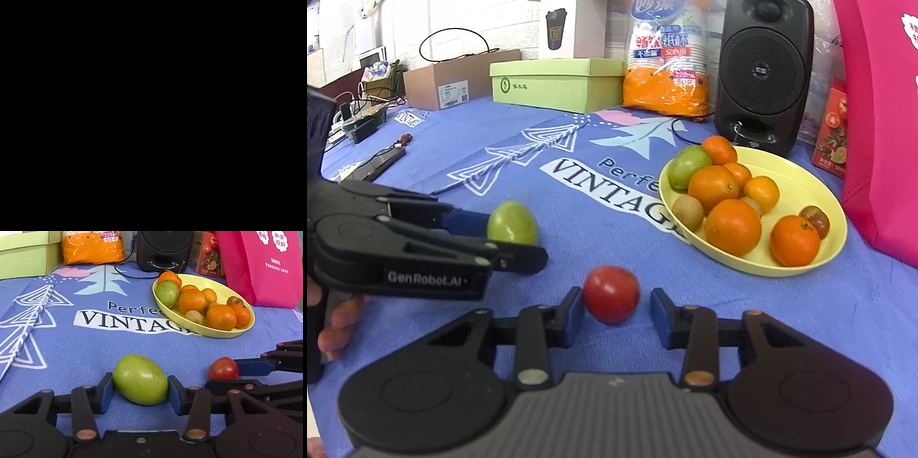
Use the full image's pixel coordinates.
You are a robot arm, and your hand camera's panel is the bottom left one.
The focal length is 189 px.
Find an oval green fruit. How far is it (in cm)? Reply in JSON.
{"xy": [140, 379], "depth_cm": 13.3}
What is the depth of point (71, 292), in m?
0.295
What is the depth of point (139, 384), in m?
0.132
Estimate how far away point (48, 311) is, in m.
0.237
